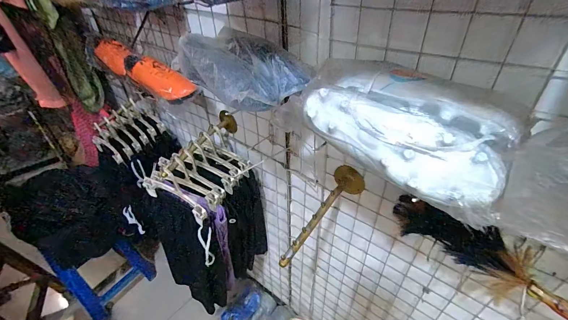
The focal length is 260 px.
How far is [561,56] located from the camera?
0.299 metres

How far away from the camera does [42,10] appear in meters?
0.849

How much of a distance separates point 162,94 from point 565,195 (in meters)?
0.728

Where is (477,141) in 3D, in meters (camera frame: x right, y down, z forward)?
(0.196, -0.019, 0.267)

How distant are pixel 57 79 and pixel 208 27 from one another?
0.785 metres

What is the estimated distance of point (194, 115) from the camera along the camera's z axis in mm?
932

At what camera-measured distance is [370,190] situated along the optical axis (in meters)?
0.581

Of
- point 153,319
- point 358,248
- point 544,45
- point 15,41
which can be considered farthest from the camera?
point 153,319

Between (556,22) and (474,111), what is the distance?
0.435ft

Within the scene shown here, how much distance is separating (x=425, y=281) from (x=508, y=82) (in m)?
0.474

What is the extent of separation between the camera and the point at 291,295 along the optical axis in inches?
45.69

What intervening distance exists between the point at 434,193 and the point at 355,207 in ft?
1.226

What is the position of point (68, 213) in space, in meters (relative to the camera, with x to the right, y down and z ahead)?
(-1.027, 0.255, 1.255)

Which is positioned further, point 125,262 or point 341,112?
point 125,262

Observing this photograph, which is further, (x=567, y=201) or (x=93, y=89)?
(x=93, y=89)

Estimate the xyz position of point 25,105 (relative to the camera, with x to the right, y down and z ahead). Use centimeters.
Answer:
(-177.6, -37.1, 181.2)

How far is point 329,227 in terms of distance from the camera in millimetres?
742

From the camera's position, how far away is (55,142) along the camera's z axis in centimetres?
217.8

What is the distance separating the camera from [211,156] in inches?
30.81

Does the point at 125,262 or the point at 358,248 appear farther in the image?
the point at 125,262

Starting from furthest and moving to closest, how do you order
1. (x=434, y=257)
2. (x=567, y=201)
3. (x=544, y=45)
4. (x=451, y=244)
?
1. (x=434, y=257)
2. (x=451, y=244)
3. (x=544, y=45)
4. (x=567, y=201)

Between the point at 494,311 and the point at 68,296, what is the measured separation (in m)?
1.749

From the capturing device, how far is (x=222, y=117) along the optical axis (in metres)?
0.807
